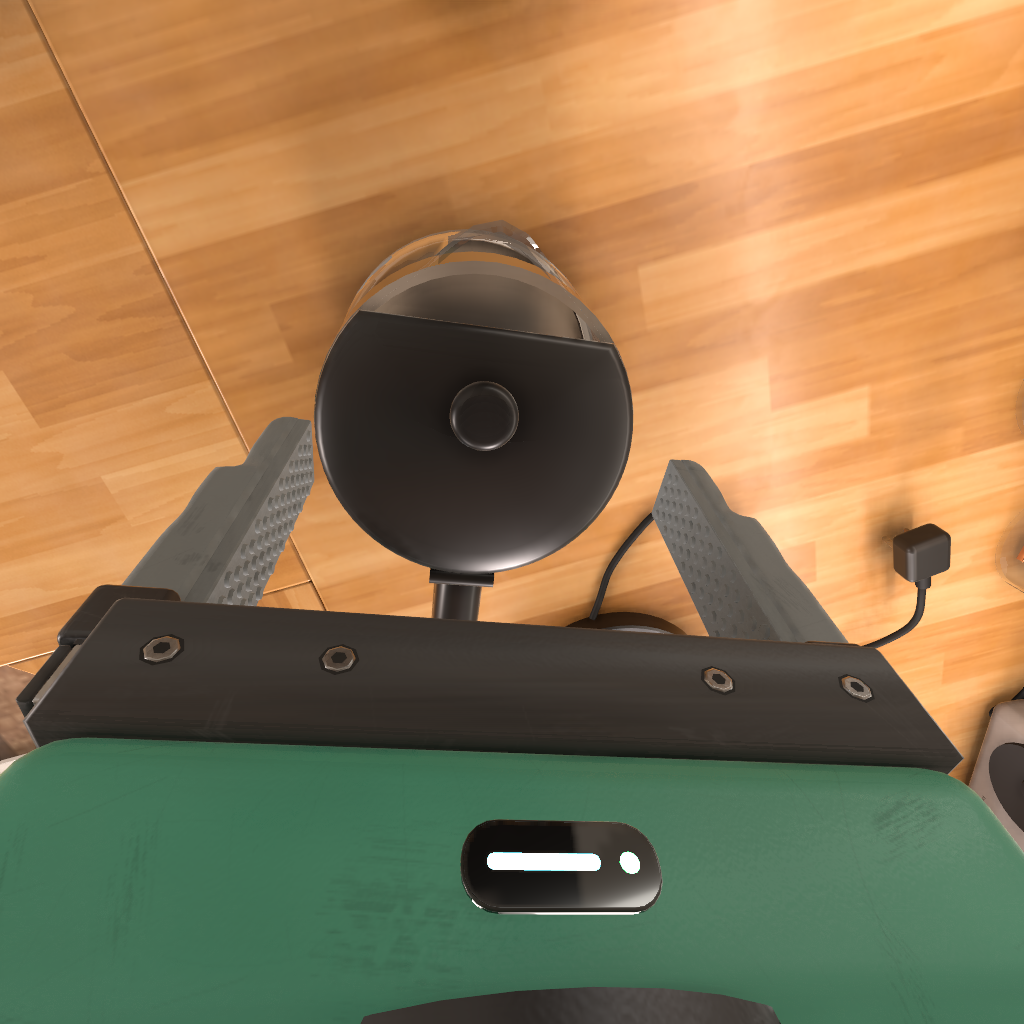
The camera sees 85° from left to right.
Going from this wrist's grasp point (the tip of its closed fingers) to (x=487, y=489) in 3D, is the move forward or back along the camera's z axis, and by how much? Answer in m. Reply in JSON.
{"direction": "forward", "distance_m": 0.058}

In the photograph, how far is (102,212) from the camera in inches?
13.30

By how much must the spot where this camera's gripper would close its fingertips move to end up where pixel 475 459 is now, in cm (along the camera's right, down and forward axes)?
(-0.9, -0.8, 5.2)

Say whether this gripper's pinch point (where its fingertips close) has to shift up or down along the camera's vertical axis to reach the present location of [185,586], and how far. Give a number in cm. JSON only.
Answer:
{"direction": "down", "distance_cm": 2.5}

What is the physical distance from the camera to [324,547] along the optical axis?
1.449 ft

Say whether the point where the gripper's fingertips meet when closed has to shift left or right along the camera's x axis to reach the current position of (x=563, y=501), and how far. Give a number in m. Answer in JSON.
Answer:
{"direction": "right", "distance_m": 0.027}

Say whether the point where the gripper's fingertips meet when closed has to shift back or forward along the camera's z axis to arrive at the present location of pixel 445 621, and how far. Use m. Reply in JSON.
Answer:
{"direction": "back", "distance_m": 0.086}

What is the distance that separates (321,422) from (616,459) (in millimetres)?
116

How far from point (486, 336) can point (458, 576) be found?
10.1cm

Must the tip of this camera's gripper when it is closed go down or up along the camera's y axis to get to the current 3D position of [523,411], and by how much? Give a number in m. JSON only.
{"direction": "up", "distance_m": 0.025}

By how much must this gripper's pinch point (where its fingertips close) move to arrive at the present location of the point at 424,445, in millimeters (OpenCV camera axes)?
(-28, -13, 48)

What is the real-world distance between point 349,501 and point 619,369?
0.118 m

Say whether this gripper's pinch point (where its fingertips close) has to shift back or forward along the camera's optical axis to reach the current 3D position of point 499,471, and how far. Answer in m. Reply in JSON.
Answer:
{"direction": "forward", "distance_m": 0.055}

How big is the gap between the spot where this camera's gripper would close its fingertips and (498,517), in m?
0.066

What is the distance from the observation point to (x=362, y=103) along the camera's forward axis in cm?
32.7

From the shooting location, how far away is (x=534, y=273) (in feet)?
0.658

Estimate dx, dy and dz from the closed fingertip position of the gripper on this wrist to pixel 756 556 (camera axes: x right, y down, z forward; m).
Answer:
(0.061, 0.023, -0.038)

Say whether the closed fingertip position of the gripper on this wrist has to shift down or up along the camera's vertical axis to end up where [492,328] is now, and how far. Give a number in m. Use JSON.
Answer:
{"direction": "up", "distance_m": 0.054}

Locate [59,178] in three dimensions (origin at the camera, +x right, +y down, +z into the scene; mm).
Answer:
(-266, -196, 329)

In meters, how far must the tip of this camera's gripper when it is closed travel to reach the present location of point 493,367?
0.057
